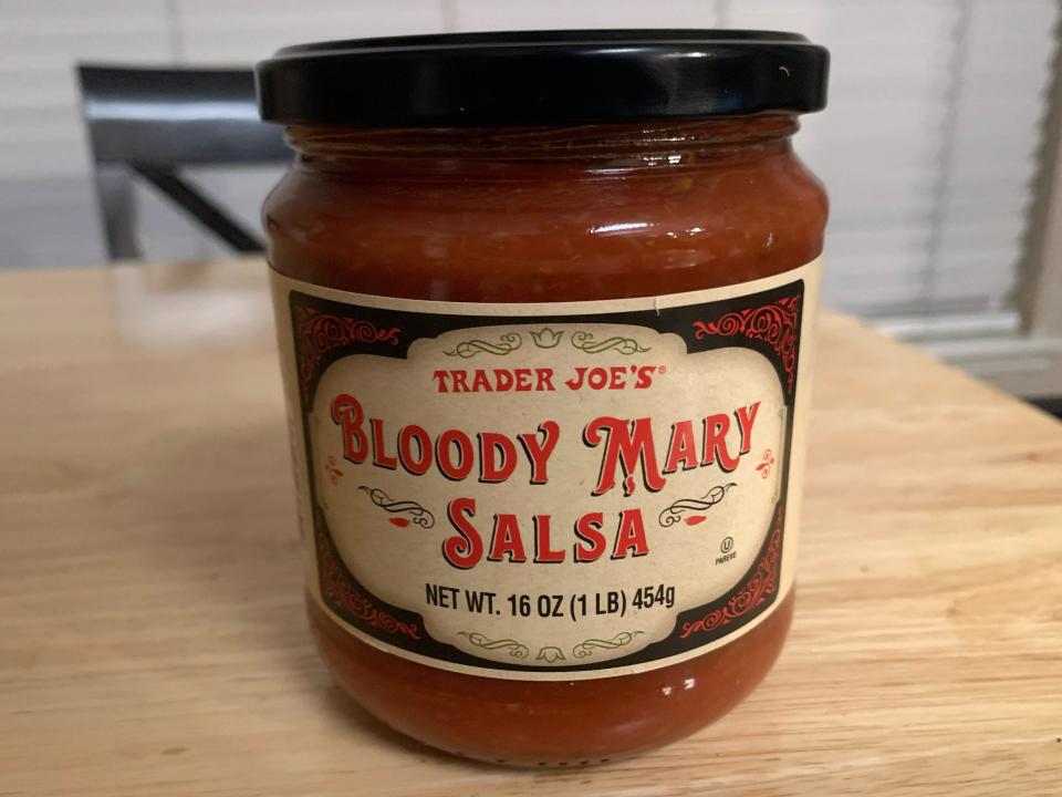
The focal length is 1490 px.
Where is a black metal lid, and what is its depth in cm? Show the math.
Position in the image: (543, 79)
Opposite edges: (260, 83), (826, 70)
Size in pixels = √((826 - 260)² + (83 - 70)²) = 566 px
True size ≈ 8.4 cm
Distance = focal length × true size / size in pixels = 1490 × 8.4 / 566 = 22.1 cm
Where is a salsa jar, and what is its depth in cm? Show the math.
Position in the image: (550, 374)
Opposite edges: (544, 37), (550, 762)
Size in pixels = √((550 - 544)² + (762 - 37)²) = 725 px
True size ≈ 11.5 cm
Distance = focal length × true size / size in pixels = 1490 × 11.5 / 725 = 23.6 cm
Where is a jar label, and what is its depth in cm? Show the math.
Position in the image: (551, 473)
Opposite edges: (299, 477), (799, 468)
Size in pixels = √((799 - 299)² + (477 - 468)²) = 500 px
True size ≈ 8.1 cm
Distance = focal length × true size / size in pixels = 1490 × 8.1 / 500 = 24.1 cm
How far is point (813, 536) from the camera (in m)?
0.34
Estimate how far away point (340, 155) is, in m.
0.24
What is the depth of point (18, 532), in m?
0.35
